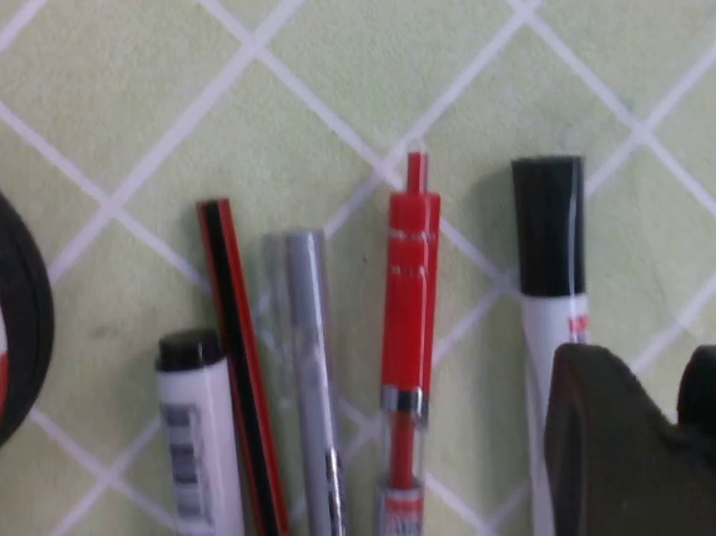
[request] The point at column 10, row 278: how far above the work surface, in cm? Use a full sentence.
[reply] Measured up from the work surface, the point at column 10, row 278 is at 2 cm.
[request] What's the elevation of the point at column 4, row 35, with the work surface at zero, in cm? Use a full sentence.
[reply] The point at column 4, row 35 is 0 cm above the work surface.
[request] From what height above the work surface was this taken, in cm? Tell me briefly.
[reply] The lens's height over the work surface is 17 cm.
